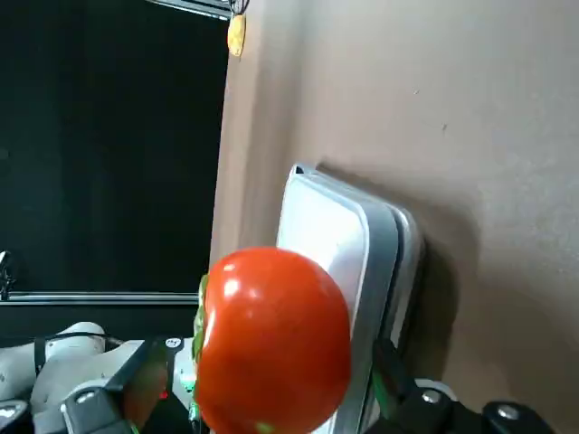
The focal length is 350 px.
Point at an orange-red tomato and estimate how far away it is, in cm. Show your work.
Position in the image: (274, 366)
Edges: (204, 340), (349, 340)
Span in pixels = 349 - 204 = 145 px
Actual span: about 5.6 cm
Depth = focal length * actual span / span in pixels = 350 * 5.6 / 145 = 13.5 cm
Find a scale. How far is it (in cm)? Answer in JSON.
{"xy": [363, 239], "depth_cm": 15.3}
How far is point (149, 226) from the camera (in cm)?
131.6
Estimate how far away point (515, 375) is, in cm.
12.0
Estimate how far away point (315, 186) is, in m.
0.210
